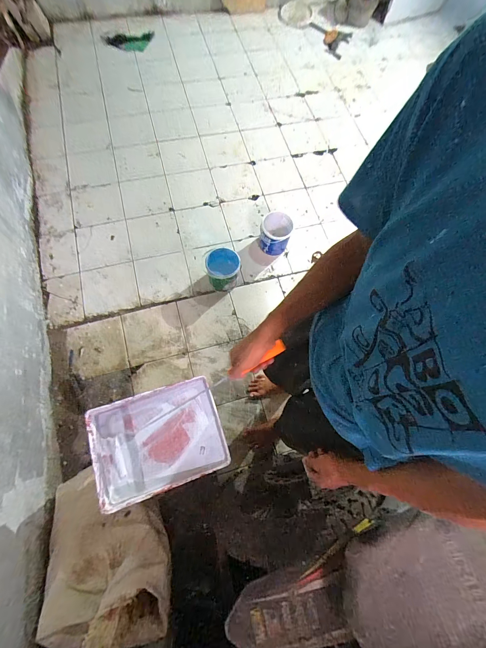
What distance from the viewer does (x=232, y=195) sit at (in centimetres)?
181.6

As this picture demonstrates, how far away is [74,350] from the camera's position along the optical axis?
56.57 inches

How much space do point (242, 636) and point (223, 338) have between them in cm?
111.2

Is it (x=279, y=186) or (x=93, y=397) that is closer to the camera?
(x=93, y=397)

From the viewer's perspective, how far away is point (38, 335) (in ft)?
4.519

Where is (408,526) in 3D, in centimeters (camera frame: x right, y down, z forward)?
(32.1, 39.2, 54.1)

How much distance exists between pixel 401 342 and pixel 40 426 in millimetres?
1451

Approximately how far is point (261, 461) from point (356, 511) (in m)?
0.577

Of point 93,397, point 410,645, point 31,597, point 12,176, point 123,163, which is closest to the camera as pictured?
point 410,645

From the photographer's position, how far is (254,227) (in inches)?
68.15

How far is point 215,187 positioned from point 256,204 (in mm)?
282

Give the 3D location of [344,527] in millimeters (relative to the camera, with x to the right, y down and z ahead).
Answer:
(266, 533, 731)

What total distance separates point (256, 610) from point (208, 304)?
1229 mm

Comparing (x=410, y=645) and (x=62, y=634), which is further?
(x=62, y=634)

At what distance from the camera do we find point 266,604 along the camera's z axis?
1.752 ft

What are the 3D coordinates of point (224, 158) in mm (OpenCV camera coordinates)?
(-132, -1214, 2039)

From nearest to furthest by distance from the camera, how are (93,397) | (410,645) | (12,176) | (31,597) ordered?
(410,645) → (31,597) → (93,397) → (12,176)

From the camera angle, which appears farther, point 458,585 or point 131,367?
point 131,367

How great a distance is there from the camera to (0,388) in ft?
3.448

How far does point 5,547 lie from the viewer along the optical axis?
88.3 cm

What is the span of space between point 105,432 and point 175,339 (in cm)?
67.8

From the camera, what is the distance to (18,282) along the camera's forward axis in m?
1.352

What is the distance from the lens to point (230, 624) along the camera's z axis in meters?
0.524
